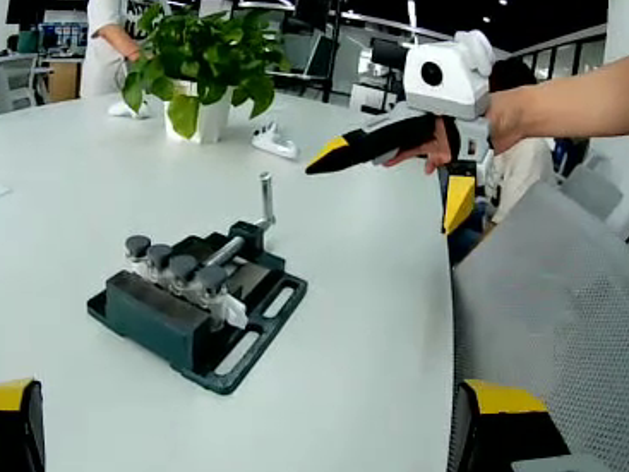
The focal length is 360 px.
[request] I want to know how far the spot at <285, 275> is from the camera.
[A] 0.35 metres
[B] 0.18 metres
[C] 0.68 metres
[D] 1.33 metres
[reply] A
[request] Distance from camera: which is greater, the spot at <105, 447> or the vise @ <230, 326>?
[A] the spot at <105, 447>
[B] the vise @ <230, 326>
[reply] B
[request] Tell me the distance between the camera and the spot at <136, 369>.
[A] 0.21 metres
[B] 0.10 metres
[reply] A
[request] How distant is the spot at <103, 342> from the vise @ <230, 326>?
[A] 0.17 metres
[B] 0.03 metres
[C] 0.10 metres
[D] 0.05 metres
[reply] C
